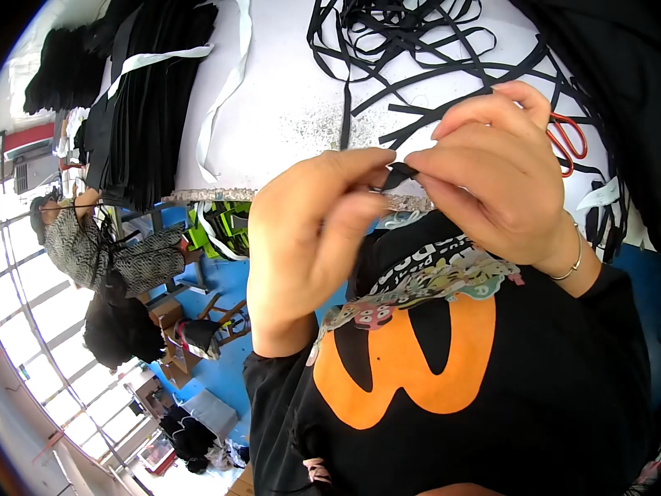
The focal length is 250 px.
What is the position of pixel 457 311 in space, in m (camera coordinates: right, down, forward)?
(0.088, 0.045, 0.157)

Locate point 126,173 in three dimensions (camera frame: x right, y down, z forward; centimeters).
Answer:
(-50.4, -18.2, 45.2)

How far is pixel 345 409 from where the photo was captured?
170mm

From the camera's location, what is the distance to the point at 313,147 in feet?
1.488

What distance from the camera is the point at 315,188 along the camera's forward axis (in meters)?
0.118

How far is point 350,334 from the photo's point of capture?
0.646ft

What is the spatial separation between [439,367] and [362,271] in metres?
0.228

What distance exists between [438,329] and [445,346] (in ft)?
0.045

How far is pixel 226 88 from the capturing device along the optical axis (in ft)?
1.546

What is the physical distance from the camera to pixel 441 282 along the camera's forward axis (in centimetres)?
19.3

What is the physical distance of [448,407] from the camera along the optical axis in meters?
0.134

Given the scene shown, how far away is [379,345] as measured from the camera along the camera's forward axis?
0.180 meters

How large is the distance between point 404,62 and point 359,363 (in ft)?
1.479

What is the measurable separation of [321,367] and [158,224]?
2.255 m

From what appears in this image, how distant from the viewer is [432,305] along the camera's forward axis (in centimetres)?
17.2

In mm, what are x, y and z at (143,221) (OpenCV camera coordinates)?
(-1897, -261, 2033)
